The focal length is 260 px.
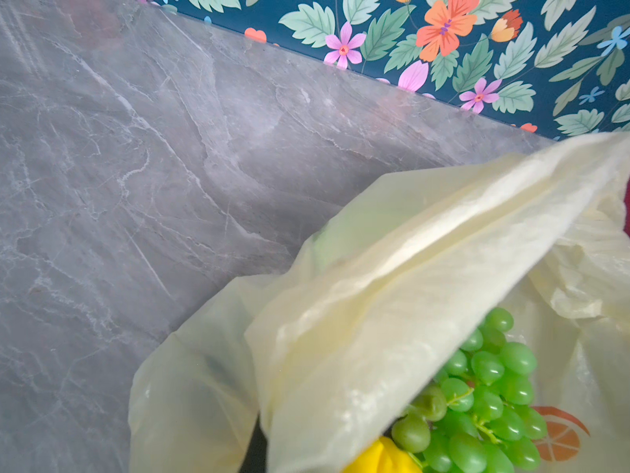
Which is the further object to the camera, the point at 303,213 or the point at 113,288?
the point at 303,213

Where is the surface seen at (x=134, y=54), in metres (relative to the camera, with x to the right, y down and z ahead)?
(-0.200, -0.188, 0.273)

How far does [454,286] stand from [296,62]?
1.253 ft

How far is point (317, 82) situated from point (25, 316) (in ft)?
1.218

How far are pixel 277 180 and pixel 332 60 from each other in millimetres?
261

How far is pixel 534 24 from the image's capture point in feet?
1.305

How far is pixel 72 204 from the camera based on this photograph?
0.186 meters

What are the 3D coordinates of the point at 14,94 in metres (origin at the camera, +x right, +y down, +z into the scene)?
(-0.267, -0.119, 0.206)

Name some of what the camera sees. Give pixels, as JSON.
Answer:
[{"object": "bag", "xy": [394, 287]}]

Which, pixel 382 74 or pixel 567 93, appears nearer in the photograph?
pixel 382 74

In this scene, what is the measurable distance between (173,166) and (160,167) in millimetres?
11

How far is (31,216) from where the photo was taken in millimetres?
173

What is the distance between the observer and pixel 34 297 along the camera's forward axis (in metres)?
0.154

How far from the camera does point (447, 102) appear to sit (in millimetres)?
483

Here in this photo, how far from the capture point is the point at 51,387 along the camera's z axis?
0.140 meters

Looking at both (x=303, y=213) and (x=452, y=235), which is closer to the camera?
(x=452, y=235)

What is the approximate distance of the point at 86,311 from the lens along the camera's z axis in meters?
0.162

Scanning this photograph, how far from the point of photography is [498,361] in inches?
7.59
